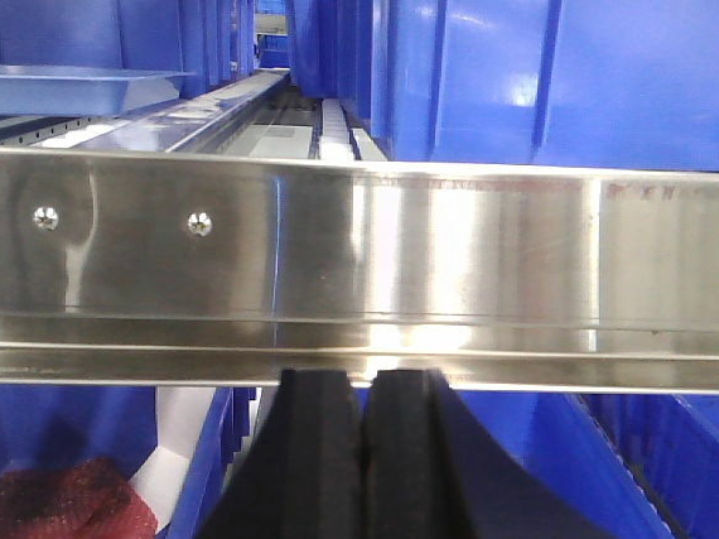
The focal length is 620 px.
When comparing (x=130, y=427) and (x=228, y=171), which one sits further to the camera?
(x=130, y=427)

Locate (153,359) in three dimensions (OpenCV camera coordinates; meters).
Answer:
(-0.088, 0.038, 0.269)

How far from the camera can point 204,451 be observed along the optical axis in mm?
595

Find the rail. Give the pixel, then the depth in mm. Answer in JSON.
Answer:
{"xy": [358, 264], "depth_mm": 256}

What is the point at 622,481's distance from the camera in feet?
2.265

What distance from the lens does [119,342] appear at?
26.5 cm

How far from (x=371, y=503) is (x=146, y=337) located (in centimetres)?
20.3

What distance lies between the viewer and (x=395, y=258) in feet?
0.839

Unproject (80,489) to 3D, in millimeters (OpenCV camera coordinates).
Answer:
(-370, 290, 843)

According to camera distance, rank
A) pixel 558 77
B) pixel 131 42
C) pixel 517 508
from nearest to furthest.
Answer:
pixel 517 508 → pixel 558 77 → pixel 131 42

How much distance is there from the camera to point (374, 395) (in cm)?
10.5

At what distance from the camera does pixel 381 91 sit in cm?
32.8

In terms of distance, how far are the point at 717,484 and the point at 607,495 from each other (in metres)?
0.158

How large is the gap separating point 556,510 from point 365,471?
1.06 inches

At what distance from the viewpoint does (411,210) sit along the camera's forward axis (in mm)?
249

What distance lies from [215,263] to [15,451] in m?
0.780

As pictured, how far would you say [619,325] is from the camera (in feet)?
0.904

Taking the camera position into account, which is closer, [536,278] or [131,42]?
[536,278]
